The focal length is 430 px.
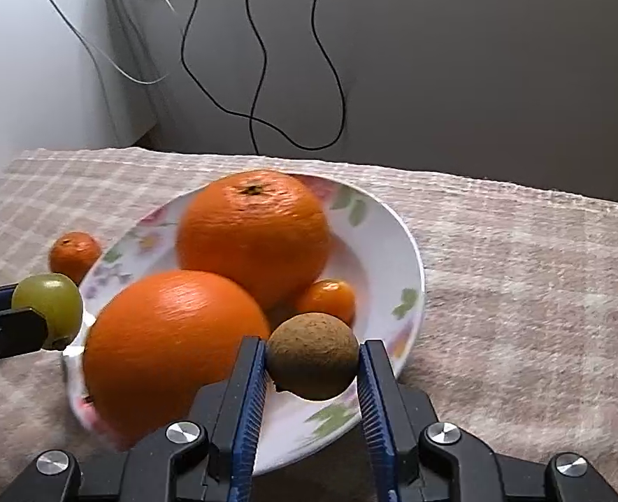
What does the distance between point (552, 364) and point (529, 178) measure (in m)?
0.45

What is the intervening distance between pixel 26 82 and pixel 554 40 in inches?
27.69

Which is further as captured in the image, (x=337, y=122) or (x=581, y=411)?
(x=337, y=122)

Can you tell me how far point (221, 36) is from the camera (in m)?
0.56

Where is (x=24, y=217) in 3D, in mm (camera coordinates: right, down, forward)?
(-282, -31, 358)

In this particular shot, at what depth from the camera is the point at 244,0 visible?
50.3 cm

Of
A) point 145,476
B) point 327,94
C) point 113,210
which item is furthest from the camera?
point 327,94

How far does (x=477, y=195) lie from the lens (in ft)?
0.84

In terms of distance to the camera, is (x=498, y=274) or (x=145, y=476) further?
(x=498, y=274)

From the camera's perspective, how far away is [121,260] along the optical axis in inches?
9.19

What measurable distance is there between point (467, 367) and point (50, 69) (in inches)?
26.05

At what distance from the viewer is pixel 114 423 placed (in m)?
0.13

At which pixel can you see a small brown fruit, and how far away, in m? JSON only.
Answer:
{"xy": [313, 355], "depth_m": 0.111}

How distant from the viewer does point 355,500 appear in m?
0.15

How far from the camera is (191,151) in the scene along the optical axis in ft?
2.50

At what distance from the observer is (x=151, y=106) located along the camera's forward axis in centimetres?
73.5

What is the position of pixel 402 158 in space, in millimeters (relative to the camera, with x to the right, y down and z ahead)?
(137, -136, 614)

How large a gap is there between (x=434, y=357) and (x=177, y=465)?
0.462 feet
